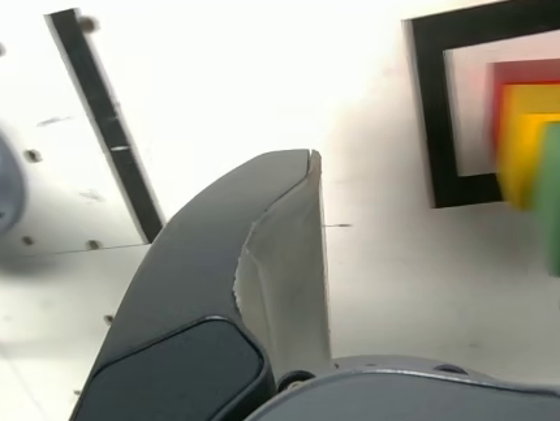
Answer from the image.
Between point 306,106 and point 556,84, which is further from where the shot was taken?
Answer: point 306,106
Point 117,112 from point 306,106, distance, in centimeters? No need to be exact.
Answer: 11
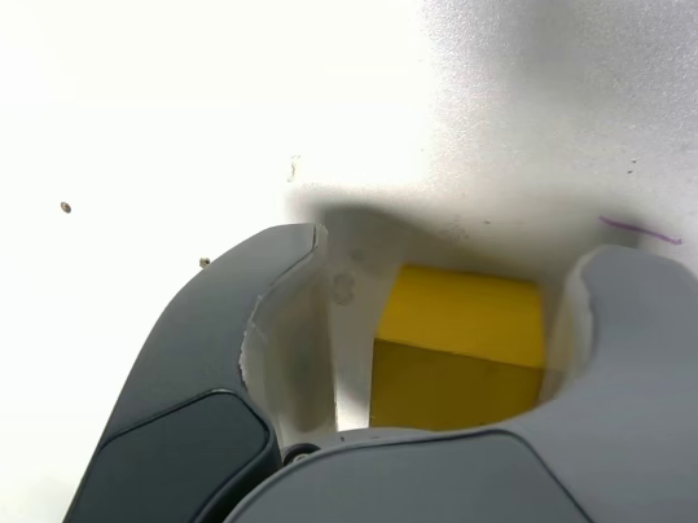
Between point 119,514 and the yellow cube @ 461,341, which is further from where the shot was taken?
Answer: yellow cube @ 461,341
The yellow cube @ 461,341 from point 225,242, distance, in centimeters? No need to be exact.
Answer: 9
